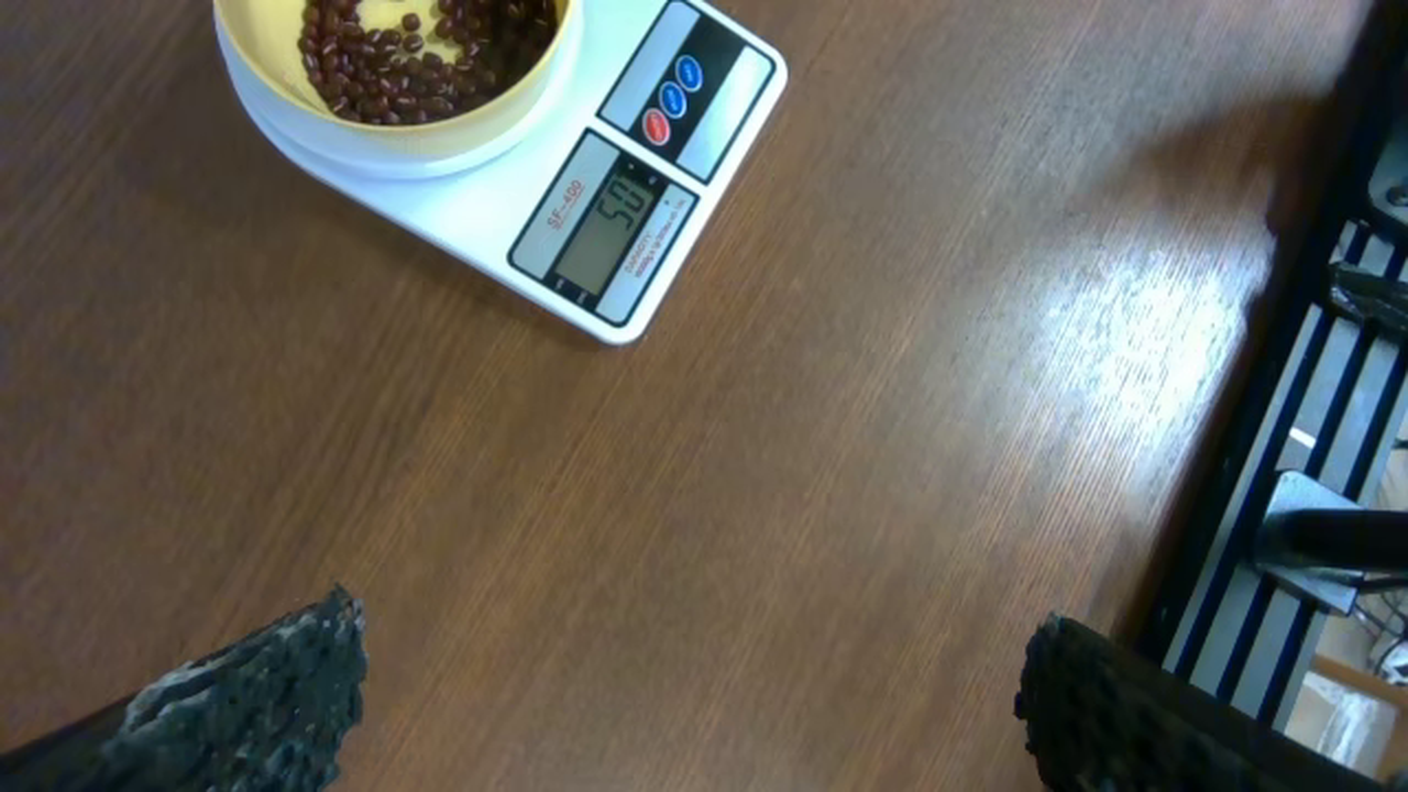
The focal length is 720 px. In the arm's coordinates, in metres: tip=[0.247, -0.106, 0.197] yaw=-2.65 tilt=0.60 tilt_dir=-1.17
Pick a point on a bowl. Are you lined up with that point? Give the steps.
Bowl: pixel (295, 111)
Where the gripper would land if it went straight down: (672, 548)
Offset right in the image ~ -0.129 m
Offset up in the image ~ 0.149 m
Image right, in the arm's axes = (cos(yaw), sin(yaw)) = (cos(-2.65), sin(-2.65)) = (-0.882, -0.472)
Image up, in the arm's axes = (-sin(yaw), cos(yaw)) = (0.472, -0.882)
Move = offset right * image right + offset up * image up = -0.129 * (-0.882, -0.472) + 0.149 * (0.472, -0.882) = (0.184, -0.071) m
New position = tip + move = (0.247, -0.106) + (0.184, -0.071) = (0.431, -0.177) m
Length of the move = sqrt(0.184**2 + (-0.071)**2) = 0.197 m
Lined up (within 0.02 m)? 0.197 >= 0.02, so no
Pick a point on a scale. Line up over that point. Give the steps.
Scale: pixel (575, 218)
Where the gripper would land if it went straight down: (672, 548)
Offset right in the image ~ -0.042 m
Offset up in the image ~ 0.135 m
Image right, in the arm's axes = (cos(yaw), sin(yaw)) = (cos(-2.65), sin(-2.65)) = (-0.882, -0.472)
Image up, in the arm's axes = (-sin(yaw), cos(yaw)) = (0.472, -0.882)
Move = offset right * image right + offset up * image up = -0.042 * (-0.882, -0.472) + 0.135 * (0.472, -0.882) = (0.101, -0.099) m
New position = tip + move = (0.247, -0.106) + (0.101, -0.099) = (0.348, -0.205) m
Length of the move = sqrt(0.101**2 + (-0.099)**2) = 0.141 m
Lined up before the move (within 0.02 m)? 0.141 >= 0.02, so no
